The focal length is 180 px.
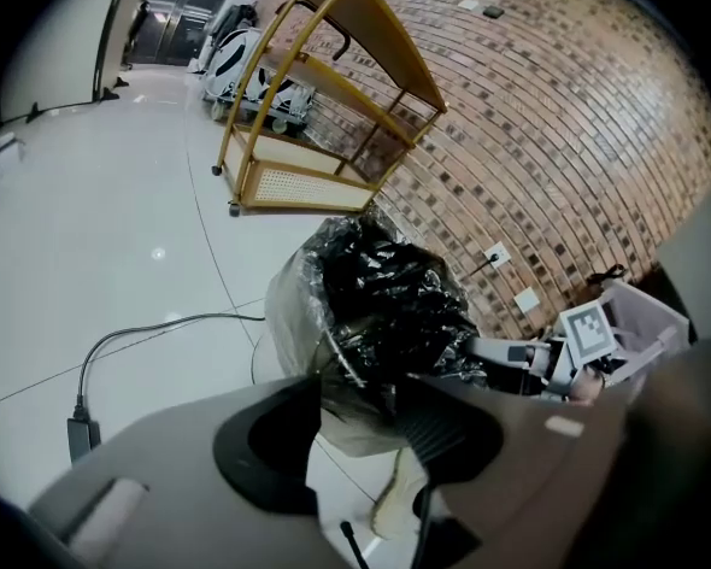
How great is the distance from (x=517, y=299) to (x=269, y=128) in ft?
6.378

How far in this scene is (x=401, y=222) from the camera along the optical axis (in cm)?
89.8

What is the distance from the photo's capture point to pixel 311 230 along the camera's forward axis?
659mm

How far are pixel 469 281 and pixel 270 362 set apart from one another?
0.852 m

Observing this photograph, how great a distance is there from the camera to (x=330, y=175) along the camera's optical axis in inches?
23.33

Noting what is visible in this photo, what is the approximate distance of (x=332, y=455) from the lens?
29.0 centimetres

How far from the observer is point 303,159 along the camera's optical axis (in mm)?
749

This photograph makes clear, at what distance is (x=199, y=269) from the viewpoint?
1.109 feet

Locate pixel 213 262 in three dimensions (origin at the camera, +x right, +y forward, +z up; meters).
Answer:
(-0.338, 0.369, 0.054)

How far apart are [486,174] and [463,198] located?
14.7cm

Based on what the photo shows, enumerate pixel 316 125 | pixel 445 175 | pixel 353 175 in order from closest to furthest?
pixel 445 175 < pixel 353 175 < pixel 316 125

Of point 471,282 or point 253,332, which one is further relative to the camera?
point 471,282

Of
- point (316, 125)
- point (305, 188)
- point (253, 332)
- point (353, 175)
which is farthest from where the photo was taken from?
point (316, 125)

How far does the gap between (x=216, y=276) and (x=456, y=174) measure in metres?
0.958

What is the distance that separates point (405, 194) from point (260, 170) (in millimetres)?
683

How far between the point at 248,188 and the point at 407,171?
0.729m

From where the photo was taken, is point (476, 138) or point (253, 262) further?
point (476, 138)

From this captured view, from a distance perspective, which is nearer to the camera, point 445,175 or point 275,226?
point 275,226

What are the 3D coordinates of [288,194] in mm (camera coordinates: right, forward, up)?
(-219, 545, 297)

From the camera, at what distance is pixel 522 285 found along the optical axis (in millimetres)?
637

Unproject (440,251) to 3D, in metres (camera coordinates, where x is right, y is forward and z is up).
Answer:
(0.407, 0.823, 0.160)

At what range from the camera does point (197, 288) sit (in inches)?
12.38

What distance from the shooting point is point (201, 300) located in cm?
31.1
